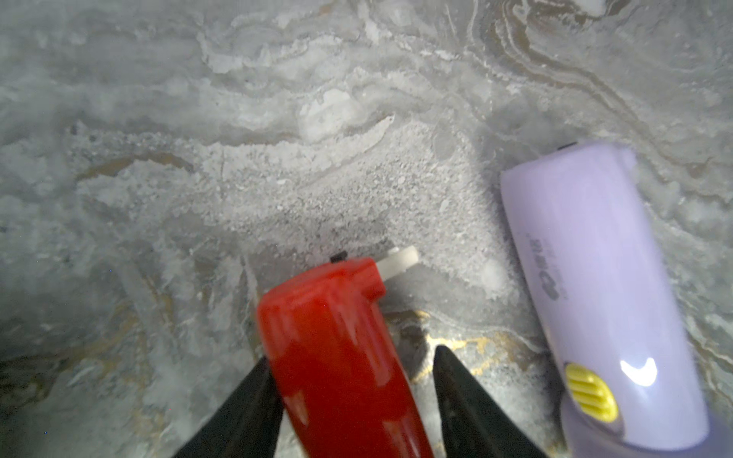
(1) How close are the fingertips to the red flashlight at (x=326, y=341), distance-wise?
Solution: 1.2 inches
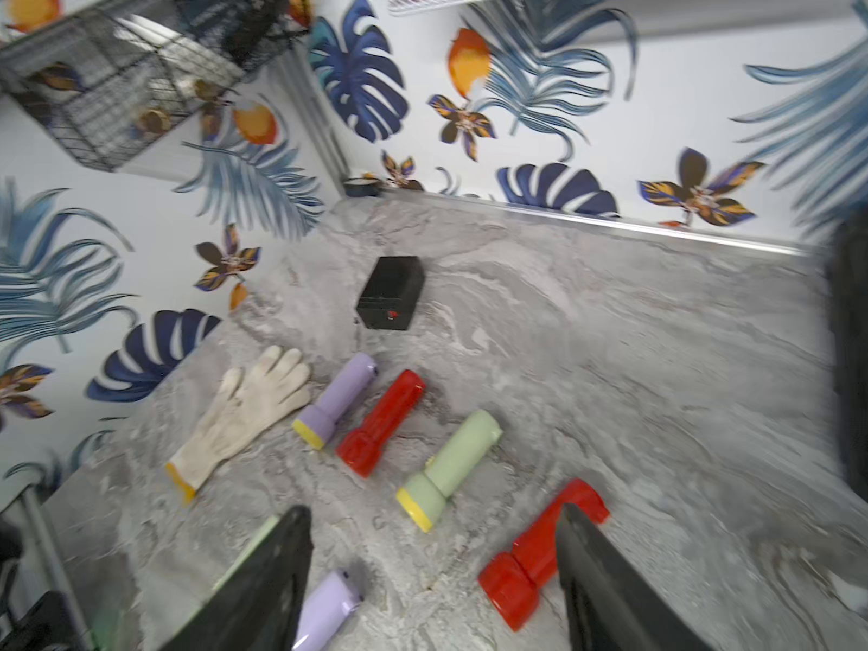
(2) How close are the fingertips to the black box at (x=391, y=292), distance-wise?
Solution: 16.9 inches
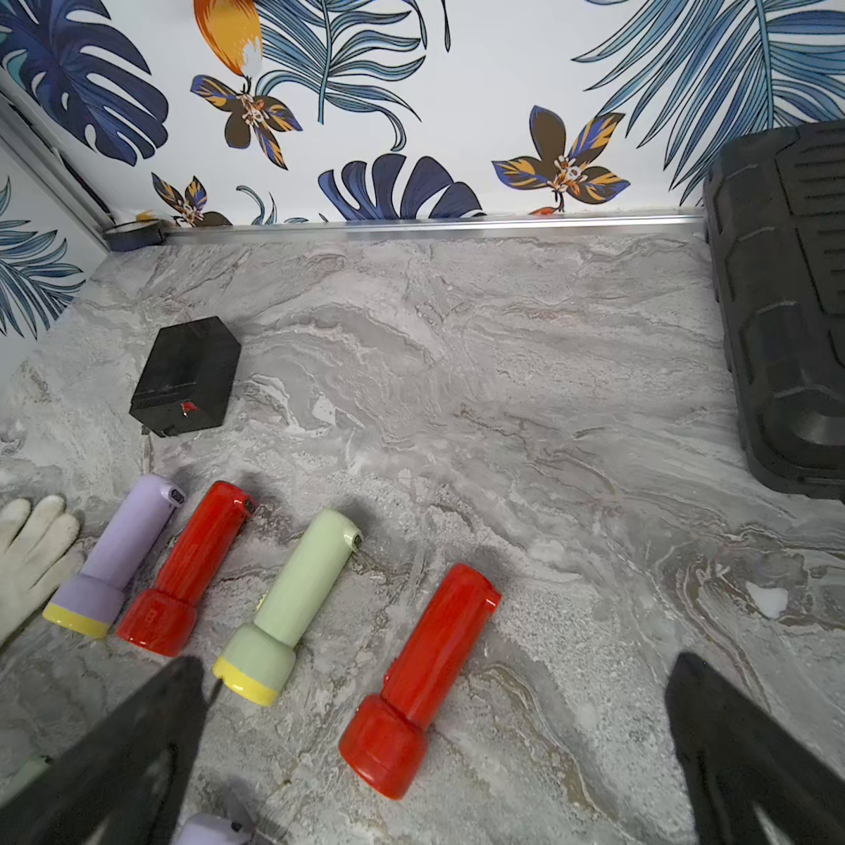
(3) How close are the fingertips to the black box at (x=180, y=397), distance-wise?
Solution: 16.5 inches
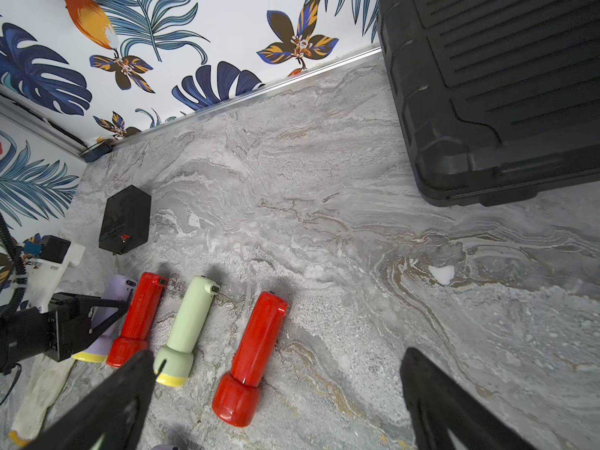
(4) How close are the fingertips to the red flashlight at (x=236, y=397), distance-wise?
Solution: 7.7 inches
